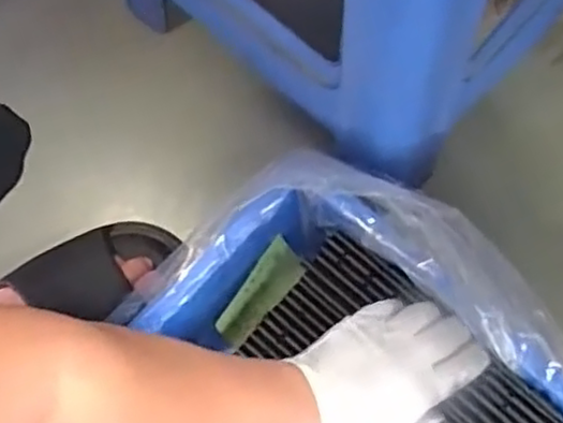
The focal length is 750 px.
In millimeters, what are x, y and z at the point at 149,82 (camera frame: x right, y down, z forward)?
(-132, -129, 753)

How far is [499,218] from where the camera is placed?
0.666 m

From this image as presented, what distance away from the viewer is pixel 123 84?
0.753 metres

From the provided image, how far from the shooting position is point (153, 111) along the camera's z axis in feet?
2.453

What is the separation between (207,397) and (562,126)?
47.1cm

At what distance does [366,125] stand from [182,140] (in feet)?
0.739

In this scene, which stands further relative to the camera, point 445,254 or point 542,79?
point 542,79

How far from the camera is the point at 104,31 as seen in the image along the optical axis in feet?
2.492

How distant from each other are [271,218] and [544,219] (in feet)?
0.851

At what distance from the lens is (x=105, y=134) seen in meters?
0.742

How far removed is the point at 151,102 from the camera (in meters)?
0.749

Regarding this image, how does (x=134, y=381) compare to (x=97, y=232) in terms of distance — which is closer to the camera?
(x=134, y=381)

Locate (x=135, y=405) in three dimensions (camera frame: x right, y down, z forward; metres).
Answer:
(-0.065, 0.087, 0.337)

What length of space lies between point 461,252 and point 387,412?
142 millimetres

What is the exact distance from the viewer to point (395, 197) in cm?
55.9

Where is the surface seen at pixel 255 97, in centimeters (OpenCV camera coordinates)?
(-2.5, -11.2, 73.3)

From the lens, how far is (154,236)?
0.648 metres

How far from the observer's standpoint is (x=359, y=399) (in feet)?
1.603

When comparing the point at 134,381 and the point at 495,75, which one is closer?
the point at 134,381

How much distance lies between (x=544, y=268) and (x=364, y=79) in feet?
0.831

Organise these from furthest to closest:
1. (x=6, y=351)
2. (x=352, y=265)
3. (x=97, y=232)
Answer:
(x=97, y=232) → (x=352, y=265) → (x=6, y=351)

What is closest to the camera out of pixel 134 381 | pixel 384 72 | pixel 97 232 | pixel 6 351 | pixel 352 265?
pixel 6 351

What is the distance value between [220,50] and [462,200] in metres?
0.281
